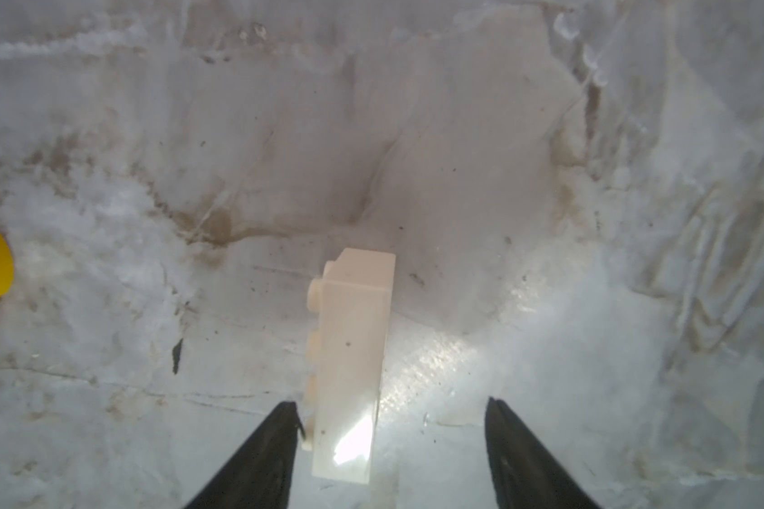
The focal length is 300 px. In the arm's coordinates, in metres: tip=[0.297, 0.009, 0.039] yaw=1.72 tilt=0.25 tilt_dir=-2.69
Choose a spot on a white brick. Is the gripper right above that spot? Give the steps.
White brick: pixel (349, 363)
Going straight down, the gripper lands at: (400, 361)
Gap right in the picture ≈ -0.013 m
Gap up in the picture ≈ 0.018 m
Picture right, in the arm's axes = (cos(yaw), sin(yaw)) = (cos(1.72), sin(1.72)) = (-0.149, 0.989)
Picture up, in the arm's axes = (-sin(yaw), cos(yaw)) = (-0.989, -0.149)
Move = gap right · picture right + gap up · picture up = -0.013 · (-0.149, 0.989) + 0.018 · (-0.989, -0.149) = (-0.016, -0.016) m
New position = tip + move = (0.297, 0.009) + (-0.016, -0.016) = (0.281, -0.007) m
Distance to move = √((-0.016)² + (-0.016)²) = 0.023 m
Lined up (within 0.02 m)? 0.023 ≥ 0.02, so no
